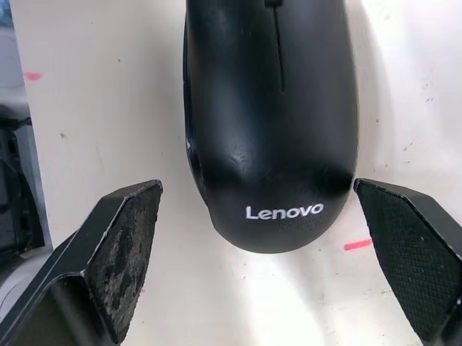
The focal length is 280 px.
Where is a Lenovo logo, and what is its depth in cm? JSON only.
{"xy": [302, 212], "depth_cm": 9.2}
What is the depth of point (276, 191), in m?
0.09
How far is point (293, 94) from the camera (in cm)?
9.0
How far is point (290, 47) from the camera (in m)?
0.09
